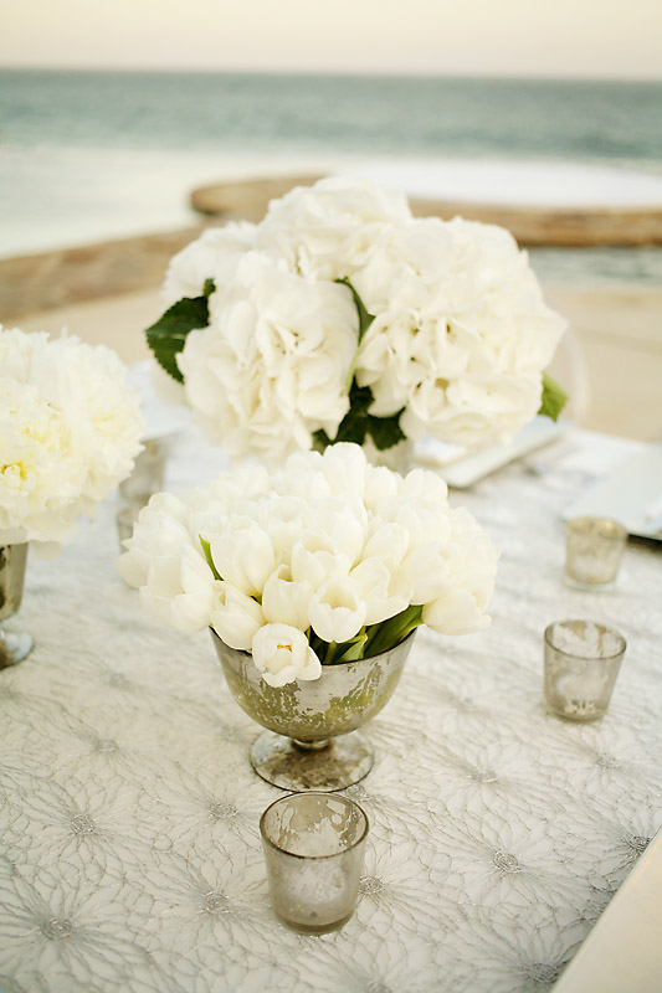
A ruler laid along the white hydrangea arrangement @ (355, 327) would read about twenty-nine centimetres.
The breadth of the small glass votive cup @ (313, 859) is about five centimetres.
The direct distance between the mercury glass footed vase @ (313, 718) and the white hydrangea arrangement @ (355, 327) works out to thirty-one centimetres.
At full length, the vase pedestal base @ (312, 762) measures close to eight centimetres.
The white hydrangea bloom @ (456, 333) is roughly seventeen centimetres across.
In this photo, of the mercury glass footed vase @ (313, 718) and the white hydrangea arrangement @ (355, 327), the more distant one is the white hydrangea arrangement.
At full length, the small glass votive cup @ (313, 859) measures close to eight centimetres.
